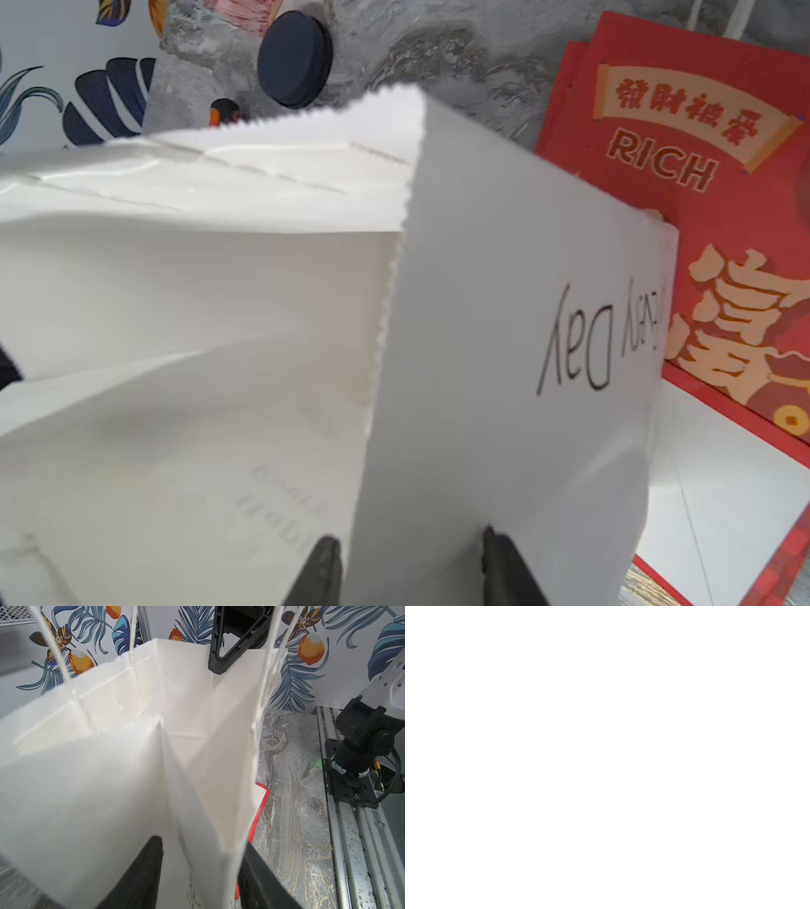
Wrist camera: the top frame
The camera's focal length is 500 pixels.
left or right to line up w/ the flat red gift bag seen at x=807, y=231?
The flat red gift bag seen at x=807, y=231 is positioned to the gripper's right.
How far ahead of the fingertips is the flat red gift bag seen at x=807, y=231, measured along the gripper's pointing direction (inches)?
Depth-wise, along the approach, the flat red gift bag seen at x=807, y=231 lies in front of the fingers by 7.0 inches.
